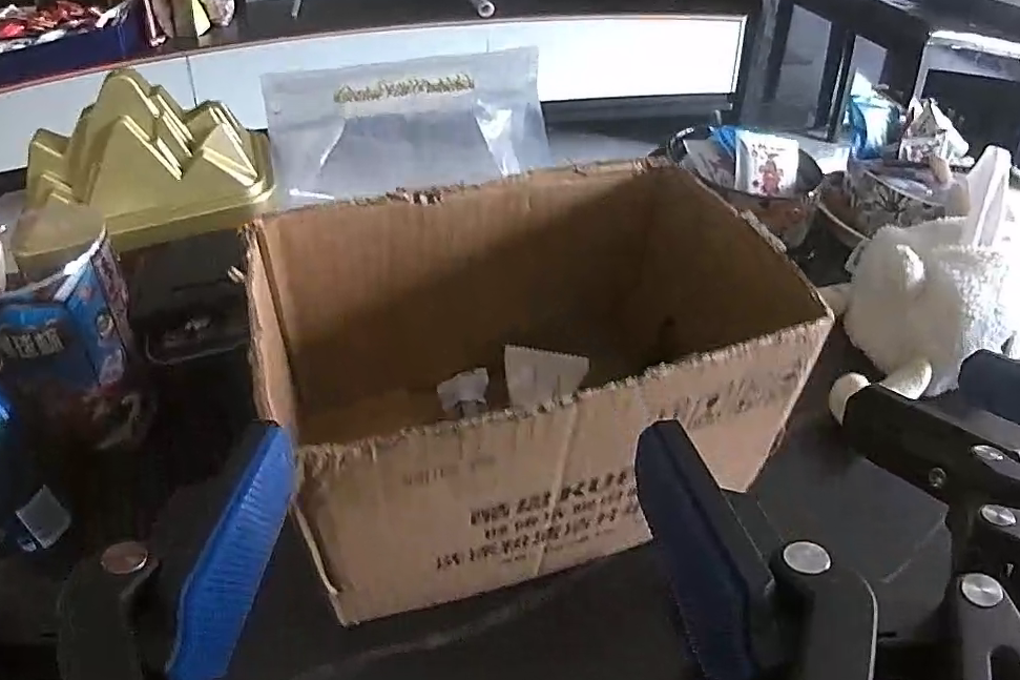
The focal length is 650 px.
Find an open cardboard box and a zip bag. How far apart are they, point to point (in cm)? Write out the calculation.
Open cardboard box: pixel (525, 498), depth ≈ 24.3 cm
Zip bag: pixel (410, 130), depth ≈ 46.0 cm
Gap across the image ≈ 20.0 cm
Depth gap = 46.0 - 24.3 = 21.7 cm
Total distance = sqrt(gap across the image^2 + depth gap^2) = sqrt(20.0^2 + 21.7^2) = 29.5 cm
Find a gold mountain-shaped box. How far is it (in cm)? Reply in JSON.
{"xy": [147, 172], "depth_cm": 40.2}
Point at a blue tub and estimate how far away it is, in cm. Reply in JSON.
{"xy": [63, 309], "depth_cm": 29.8}
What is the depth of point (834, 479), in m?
0.341
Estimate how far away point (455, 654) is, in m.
0.272
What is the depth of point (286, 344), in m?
0.345
